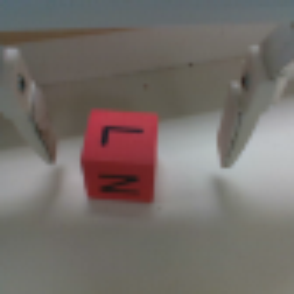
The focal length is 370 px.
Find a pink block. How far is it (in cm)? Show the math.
Location: (120, 155)
Endpoints: (116, 196), (122, 112)
Apparent size = sqrt((122 - 116)^2 + (196 - 112)^2) = 84 px
Real size ≈ 4.2 cm
Distance = focal length * real size / apparent size = 370 * 4.2 / 84 = 18.5 cm
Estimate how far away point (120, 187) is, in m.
0.18
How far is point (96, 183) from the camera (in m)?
0.18
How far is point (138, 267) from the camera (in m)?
0.17
